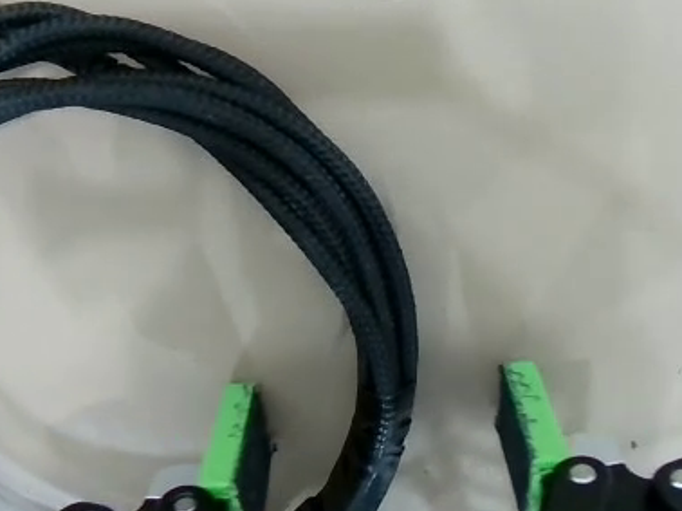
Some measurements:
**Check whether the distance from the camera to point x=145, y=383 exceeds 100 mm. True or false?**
true

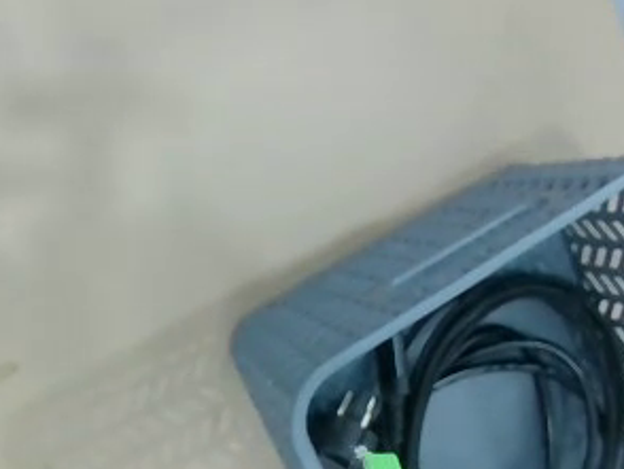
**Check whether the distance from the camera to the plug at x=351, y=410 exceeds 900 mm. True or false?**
false

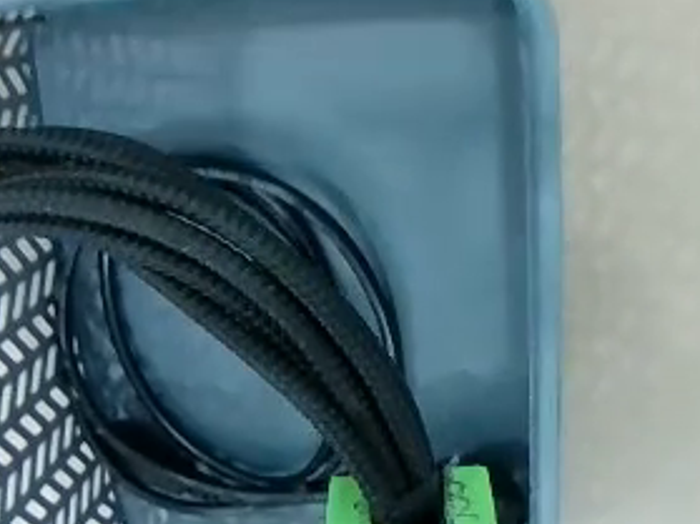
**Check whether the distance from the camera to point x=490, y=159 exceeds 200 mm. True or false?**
true

